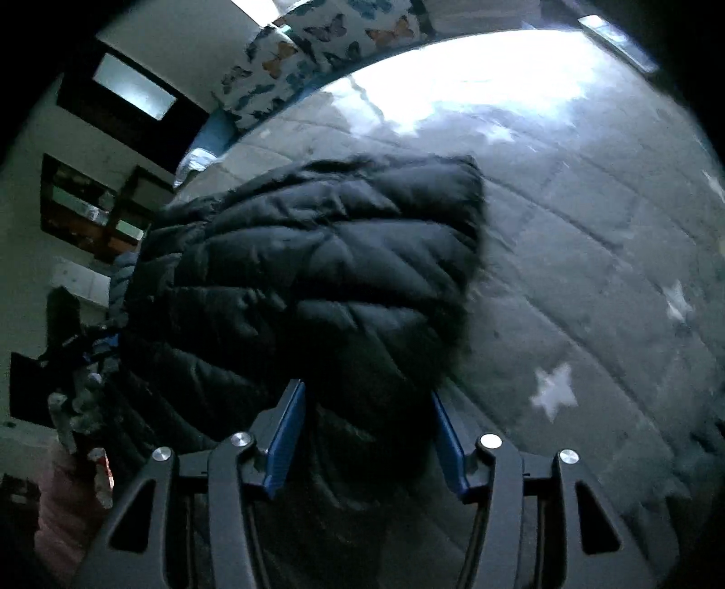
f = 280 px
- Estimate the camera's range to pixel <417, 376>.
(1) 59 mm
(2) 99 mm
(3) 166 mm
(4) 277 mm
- 2
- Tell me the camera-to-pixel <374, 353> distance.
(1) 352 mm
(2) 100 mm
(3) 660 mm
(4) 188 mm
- 2
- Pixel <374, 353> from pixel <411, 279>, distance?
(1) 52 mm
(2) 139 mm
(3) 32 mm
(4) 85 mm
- 3
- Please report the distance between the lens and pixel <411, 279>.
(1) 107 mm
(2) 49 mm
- 1
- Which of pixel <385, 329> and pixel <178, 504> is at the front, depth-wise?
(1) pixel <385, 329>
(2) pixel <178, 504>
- 2
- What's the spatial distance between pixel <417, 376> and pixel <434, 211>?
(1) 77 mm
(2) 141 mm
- 1
